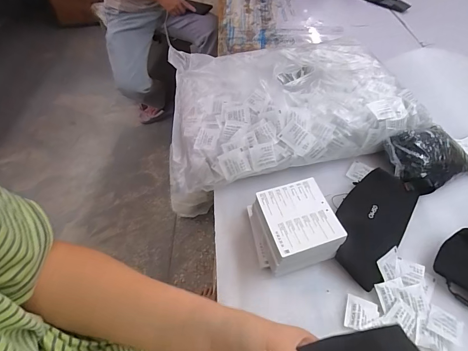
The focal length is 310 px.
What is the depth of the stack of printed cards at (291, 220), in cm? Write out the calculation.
Opposite edges: (257, 254), (345, 230)
Physical size: about 12.8 cm
Size in pixels = sqrt((345 - 257)^2 + (254 - 230)^2) = 91 px
Distance = focal length * physical size / size in pixels = 310 * 12.8 / 91 = 43.6 cm
